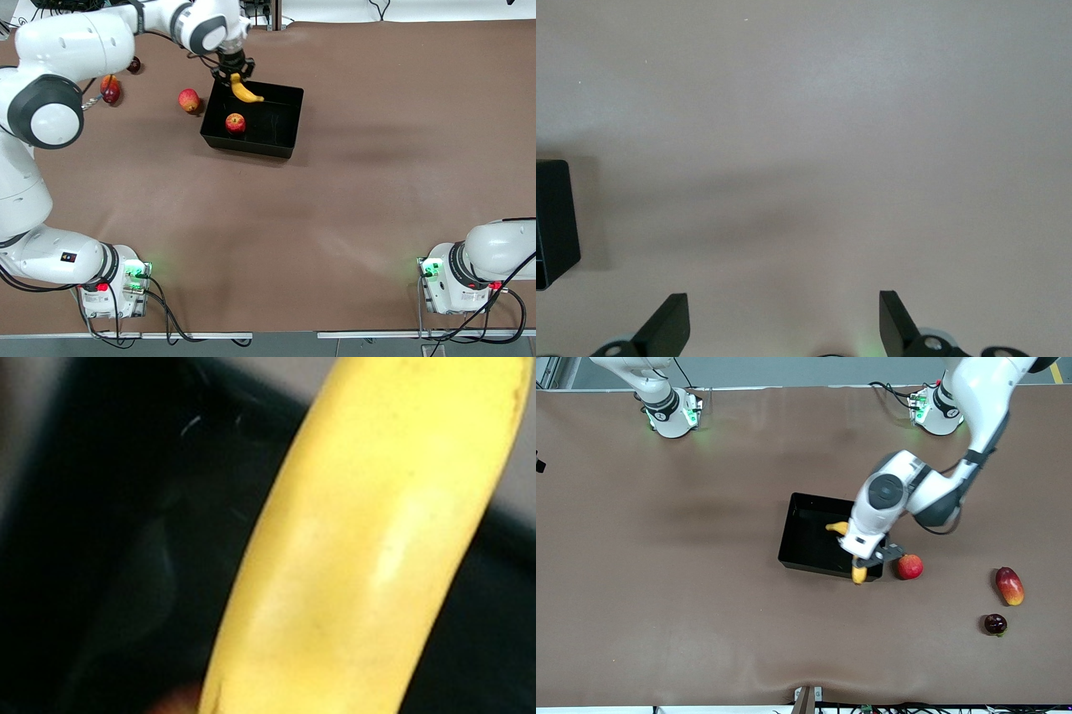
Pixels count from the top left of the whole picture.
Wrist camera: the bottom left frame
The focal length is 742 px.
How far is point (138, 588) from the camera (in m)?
0.31
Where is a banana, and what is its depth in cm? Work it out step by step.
Pixel: (336, 632)
Opposite edges: (229, 598), (418, 657)
Size in the image = sqrt((418 - 229)^2 + (657 - 598)^2) = 198 px
True size ≈ 3.3 cm
Distance = focal length * true size / size in the image = 742 * 3.3 / 198 = 12.4 cm
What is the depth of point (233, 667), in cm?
12.2
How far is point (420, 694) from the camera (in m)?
0.32
